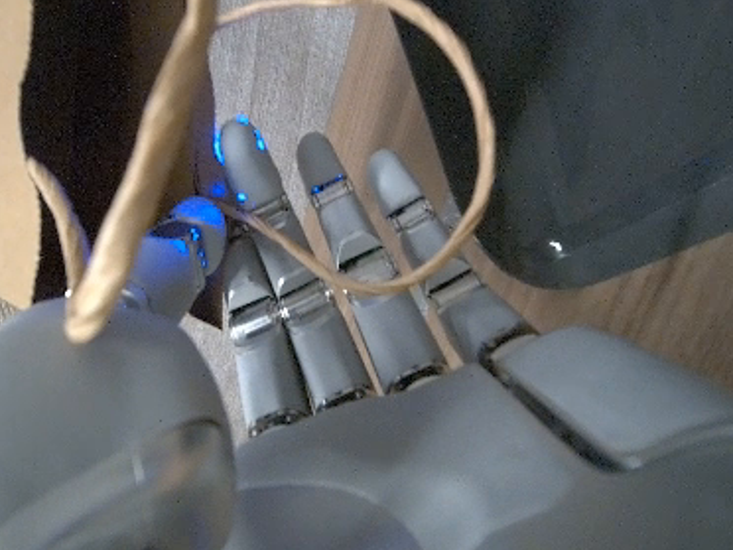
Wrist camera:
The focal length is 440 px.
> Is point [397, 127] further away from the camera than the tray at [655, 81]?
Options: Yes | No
Yes
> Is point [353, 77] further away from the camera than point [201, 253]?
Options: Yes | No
Yes
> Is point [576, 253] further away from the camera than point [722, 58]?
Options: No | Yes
Yes
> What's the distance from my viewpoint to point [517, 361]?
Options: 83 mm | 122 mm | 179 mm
83 mm
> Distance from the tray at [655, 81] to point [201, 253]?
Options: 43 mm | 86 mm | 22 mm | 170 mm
170 mm
